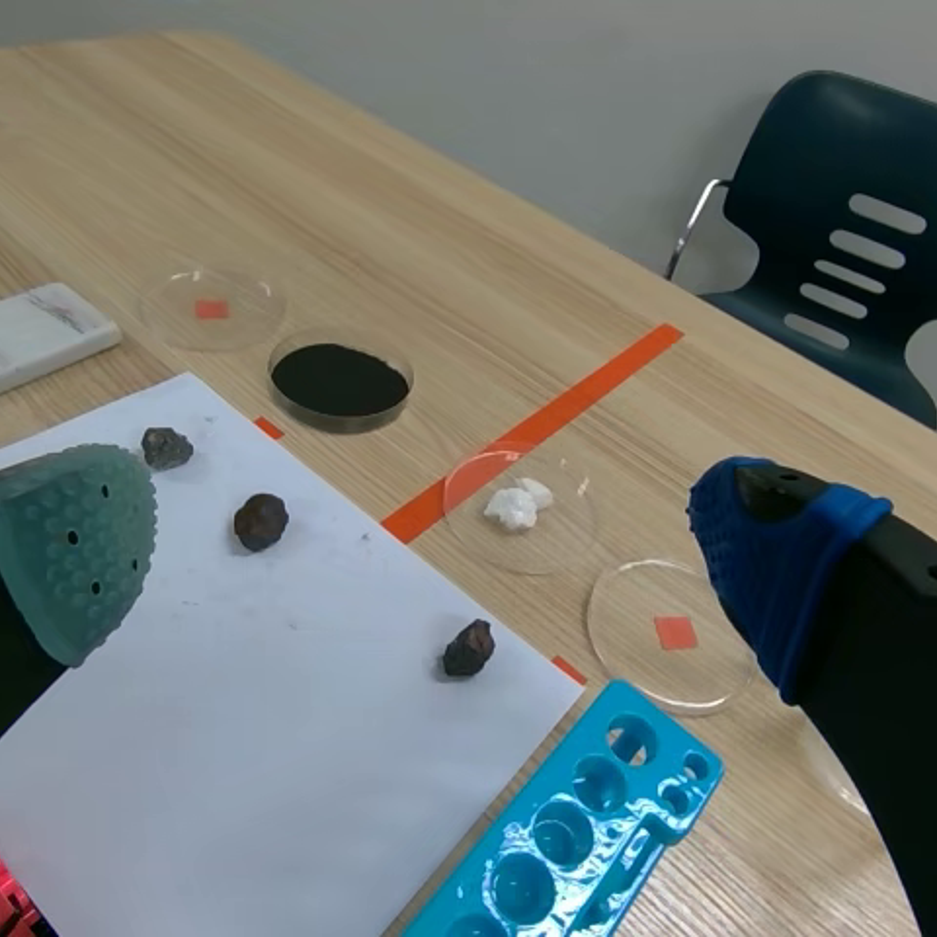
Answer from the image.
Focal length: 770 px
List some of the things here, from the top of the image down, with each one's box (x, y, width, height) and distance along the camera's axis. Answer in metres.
clear petri dish: [141, 265, 146, 86], 0.509 m
red plastic object: [195, 299, 35, 21], 0.509 m
petri dish with black powder: [269, 328, 145, 105], 0.482 m
dark brown rock: [141, 428, 54, 42], 0.399 m
clear petri dish: [443, 441, 154, 133], 0.437 m
white cotton piece: [517, 478, 37, 33], 0.440 m
white cotton piece: [484, 488, 53, 45], 0.424 m
dark brown rock: [234, 494, 55, 58], 0.375 m
clear petri dish: [586, 558, 171, 156], 0.406 m
red plastic object: [654, 615, 43, 35], 0.405 m
dark brown rock: [441, 619, 55, 58], 0.349 m
clear petri dish: [800, 718, 69, 98], 0.366 m

